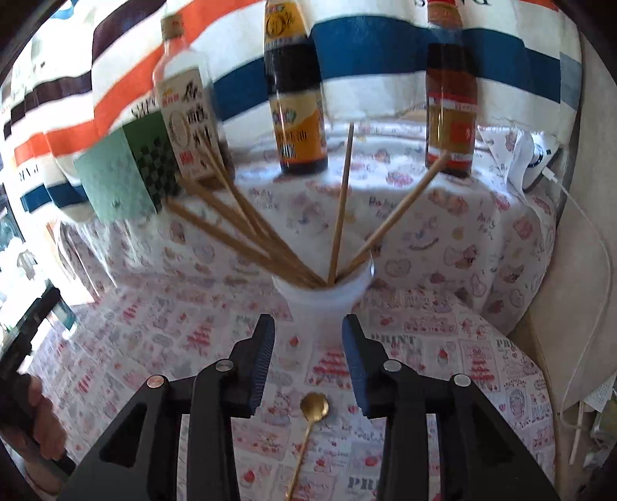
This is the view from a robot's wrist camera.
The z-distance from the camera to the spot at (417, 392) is 0.060 metres.
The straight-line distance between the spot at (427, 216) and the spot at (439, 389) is 0.209 metres.
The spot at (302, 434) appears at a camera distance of 0.180 metres.
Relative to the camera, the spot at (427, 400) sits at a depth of 0.061 metres.
